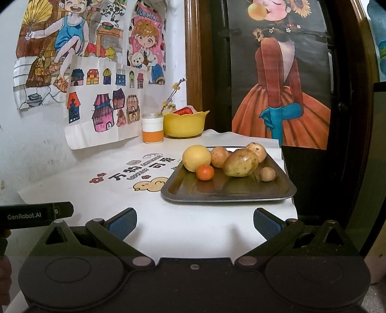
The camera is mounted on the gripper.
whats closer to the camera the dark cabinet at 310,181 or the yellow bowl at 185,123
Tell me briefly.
The yellow bowl sits closer.

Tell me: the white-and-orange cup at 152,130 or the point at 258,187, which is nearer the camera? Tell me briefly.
The point at 258,187 is closer.

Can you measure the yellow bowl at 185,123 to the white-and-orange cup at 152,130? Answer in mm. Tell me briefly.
That's roughly 127 millimetres.

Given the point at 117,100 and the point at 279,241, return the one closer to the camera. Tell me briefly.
Closer: the point at 279,241

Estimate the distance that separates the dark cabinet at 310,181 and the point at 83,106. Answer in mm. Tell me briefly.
The distance is about 1179 millimetres.

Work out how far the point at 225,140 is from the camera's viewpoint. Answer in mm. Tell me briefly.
I'd estimate 659 millimetres.

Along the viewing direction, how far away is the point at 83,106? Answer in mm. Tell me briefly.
It's roughly 401 millimetres from the lens.

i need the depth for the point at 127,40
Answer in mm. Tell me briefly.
Estimated at 490 millimetres.

